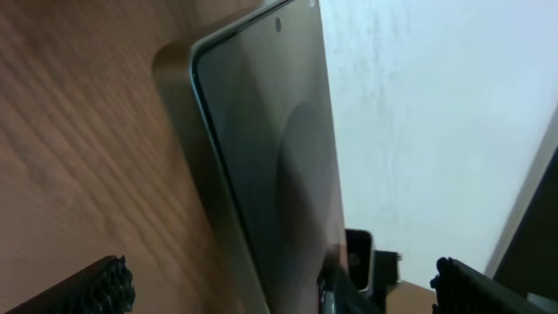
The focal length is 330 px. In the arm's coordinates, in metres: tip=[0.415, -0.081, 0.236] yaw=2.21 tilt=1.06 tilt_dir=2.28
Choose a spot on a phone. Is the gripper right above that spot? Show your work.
Phone: at (241, 76)
Where the gripper would land: (287, 276)
Gap right in the image ≈ -0.011 m
Gap up in the image ≈ 0.057 m
Image right, in the arm's axes = (cos(yaw), sin(yaw)) = (cos(2.21), sin(2.21)) = (-0.597, 0.803)
Image up, in the arm's axes = (-sin(yaw), cos(yaw)) = (-0.803, -0.597)
Move = gap right × image right + gap up × image up = -0.011 × (-0.597, 0.803) + 0.057 × (-0.803, -0.597) = (-0.039, -0.043) m
New position = tip + move = (0.415, -0.081) + (-0.039, -0.043) = (0.376, -0.124) m
Length of the move = √((-0.039)² + (-0.043)²) = 0.058 m
Lined up (within 0.02 m)? 0.058 ≥ 0.02, so no
